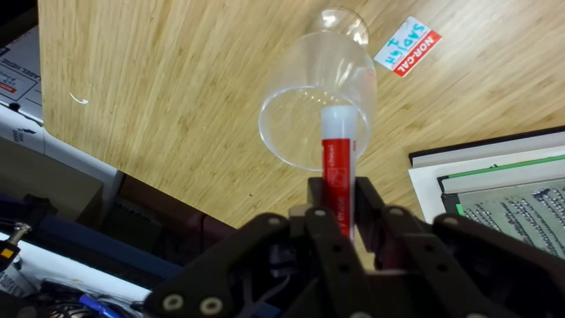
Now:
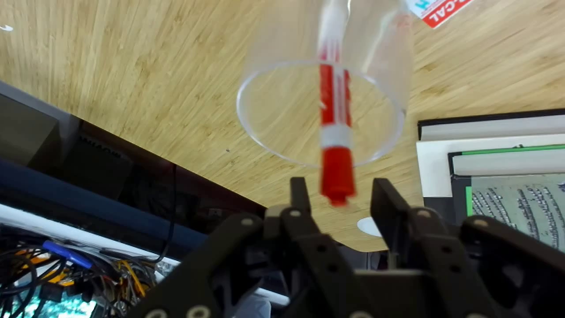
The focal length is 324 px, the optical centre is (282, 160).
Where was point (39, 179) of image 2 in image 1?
[86, 231]
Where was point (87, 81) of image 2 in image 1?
[138, 139]
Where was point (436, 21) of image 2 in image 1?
[403, 71]
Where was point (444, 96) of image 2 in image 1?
[424, 130]
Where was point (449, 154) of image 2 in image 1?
[438, 179]
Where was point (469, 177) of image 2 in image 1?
[456, 194]
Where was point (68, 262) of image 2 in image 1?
[100, 316]
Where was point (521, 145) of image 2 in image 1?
[495, 165]
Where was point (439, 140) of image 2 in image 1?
[427, 166]
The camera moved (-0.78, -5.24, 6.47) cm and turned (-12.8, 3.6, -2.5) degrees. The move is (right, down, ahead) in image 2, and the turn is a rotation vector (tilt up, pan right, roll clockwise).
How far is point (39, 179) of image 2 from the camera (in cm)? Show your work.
In image 1: (86, 231)
Lens distortion: small
Without the rotation = (86, 231) rotated by (12.8, -3.6, 2.5) degrees = (60, 150)
Shift in y = 150 - 179 = -29 px
Pixels from centre = 150 - 160 = -10 px
Depth = (focal length * move down - pixels from centre * move ahead) / shift = (324 * (-5.24) - (-10) * 6.47) / (-29) = (-1697.76 - (-64.7)) / (-29) = -1633.06 / (-29) = 56.3 cm
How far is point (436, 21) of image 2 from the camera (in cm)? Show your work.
In image 1: (403, 71)
Lens distortion: small
Without the rotation = (403, 71) rotated by (12.8, -3.6, 2.5) degrees = (396, -5)
Shift in x = 396 - 436 = -40 px
Pixels from centre = 396 - 282 = 114 px
Depth = (focal length * move right - pixels from centre * move ahead) / shift = (324 * (-0.78) - 114 * 6.47) / (-40) = (-252.72 - 737.58) / (-40) = -990.3 / (-40) = 24.8 cm
